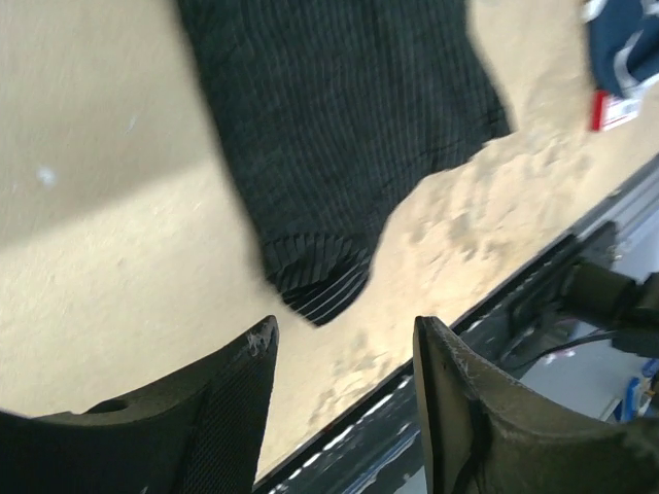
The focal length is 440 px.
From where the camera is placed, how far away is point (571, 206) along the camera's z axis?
0.433 metres

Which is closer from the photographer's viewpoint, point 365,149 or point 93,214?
point 93,214

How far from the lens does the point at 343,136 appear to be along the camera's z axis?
0.243 meters

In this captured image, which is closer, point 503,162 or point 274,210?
point 274,210

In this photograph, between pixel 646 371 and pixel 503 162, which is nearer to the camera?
pixel 503 162

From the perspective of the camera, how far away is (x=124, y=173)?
0.199 meters

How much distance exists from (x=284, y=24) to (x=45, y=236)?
0.135m

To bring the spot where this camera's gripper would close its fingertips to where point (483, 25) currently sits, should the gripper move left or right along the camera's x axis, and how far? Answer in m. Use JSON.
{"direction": "right", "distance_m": 0.094}

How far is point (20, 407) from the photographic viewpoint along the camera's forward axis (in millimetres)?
206

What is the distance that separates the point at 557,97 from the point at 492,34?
10.6cm

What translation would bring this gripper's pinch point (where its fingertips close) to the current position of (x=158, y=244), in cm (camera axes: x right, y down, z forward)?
(-8.8, -2.8, 6.8)

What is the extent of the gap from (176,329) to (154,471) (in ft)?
0.596

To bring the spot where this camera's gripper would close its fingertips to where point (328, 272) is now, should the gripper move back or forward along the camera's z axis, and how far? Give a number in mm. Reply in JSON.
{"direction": "forward", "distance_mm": 96}

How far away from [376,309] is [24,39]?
23.5 cm

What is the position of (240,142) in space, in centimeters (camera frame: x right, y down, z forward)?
(-4.1, -4.9, 21.2)

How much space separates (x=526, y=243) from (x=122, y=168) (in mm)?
348

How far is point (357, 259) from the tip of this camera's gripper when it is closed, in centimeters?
10.4

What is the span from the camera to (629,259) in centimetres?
55.6

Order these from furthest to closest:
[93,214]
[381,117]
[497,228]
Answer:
[497,228]
[381,117]
[93,214]

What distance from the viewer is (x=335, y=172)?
0.247 meters

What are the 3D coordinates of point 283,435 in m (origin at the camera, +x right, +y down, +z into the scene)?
(-0.031, 0.129, 0.304)

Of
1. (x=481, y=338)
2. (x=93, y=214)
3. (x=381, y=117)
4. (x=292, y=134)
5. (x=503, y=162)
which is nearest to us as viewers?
(x=93, y=214)

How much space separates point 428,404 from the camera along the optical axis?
0.124 m

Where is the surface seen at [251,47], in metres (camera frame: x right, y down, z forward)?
(-0.034, -0.088, 0.200)

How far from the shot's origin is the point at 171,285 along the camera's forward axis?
226 millimetres

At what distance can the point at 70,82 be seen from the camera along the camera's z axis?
7.03 inches
